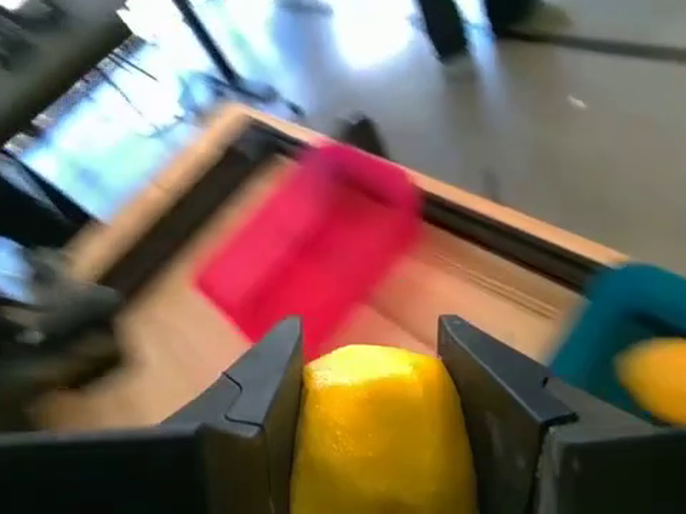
Question: Between the spot at pixel (143, 491) and the spot at pixel (360, 391), which is nearer the lens?
Answer: The spot at pixel (143, 491).

Question: Find the real distance, not the image one, between the spot at pixel (582, 212) and the spot at pixel (645, 317).
Answer: About 1.196 m.

Question: Please report the distance between the lens and the yellow lemon at (375, 416).
Answer: About 0.078 m.

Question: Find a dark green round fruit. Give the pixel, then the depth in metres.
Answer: Not visible.

